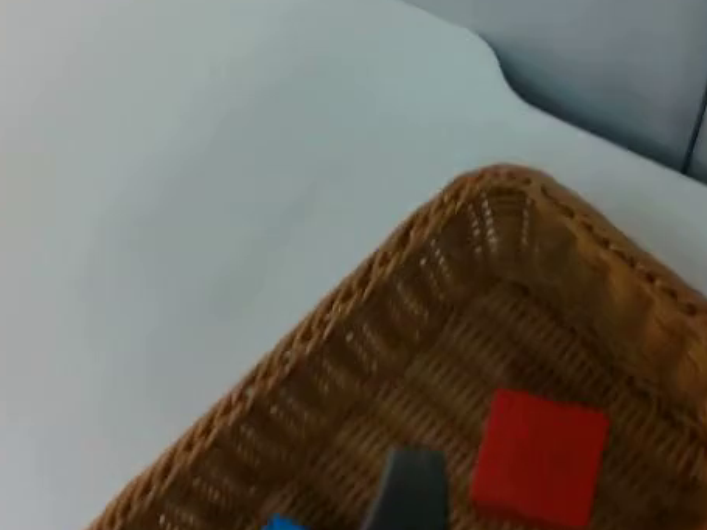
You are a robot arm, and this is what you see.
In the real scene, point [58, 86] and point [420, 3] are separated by 23 centimetres, point to point.
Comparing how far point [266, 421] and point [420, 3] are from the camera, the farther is point [420, 3].
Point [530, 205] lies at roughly 44 centimetres from the camera.
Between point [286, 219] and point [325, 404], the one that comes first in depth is point [325, 404].
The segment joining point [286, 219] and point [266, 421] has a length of 13 centimetres.
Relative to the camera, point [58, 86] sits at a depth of 59 centimetres.
